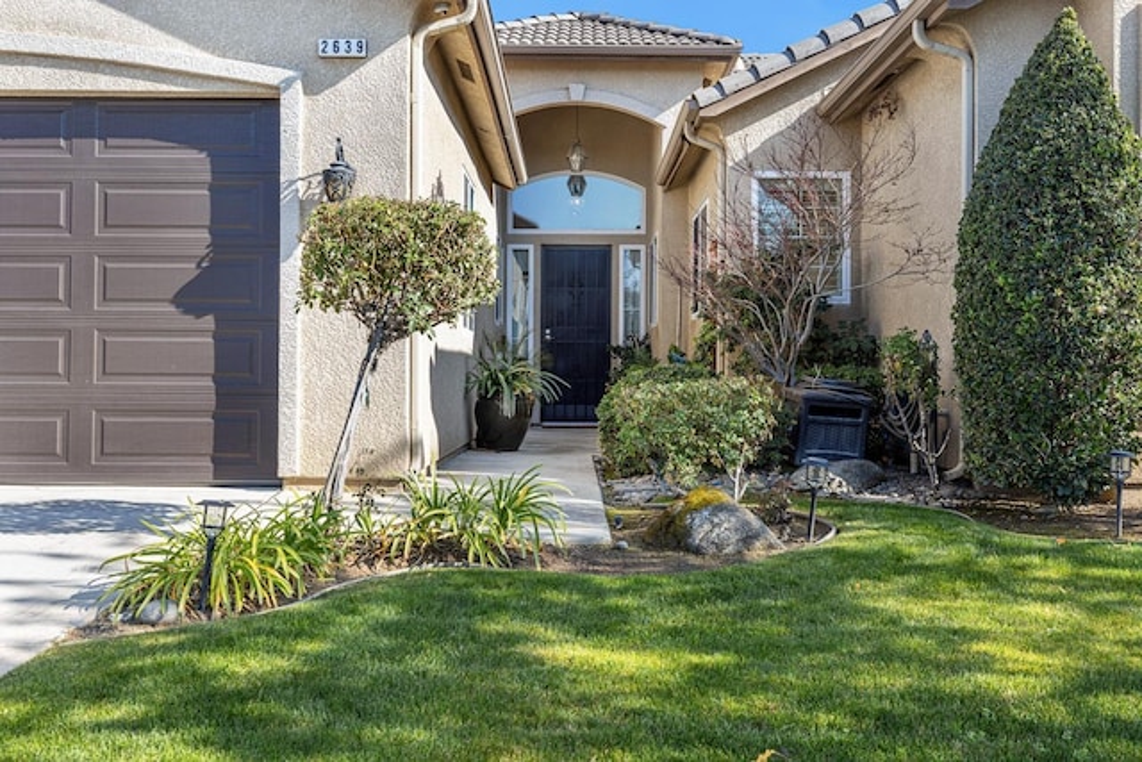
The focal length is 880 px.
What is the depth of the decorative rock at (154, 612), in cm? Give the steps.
Edge pixels: (134, 616), (181, 611)
Real size ≈ 18.9 cm
Size in the image = √((181 − 134)² + (616 − 611)²) = 47 px
Depth = focal length × real size / size in the image = 880 × 18.9 / 47 = 353.9 cm
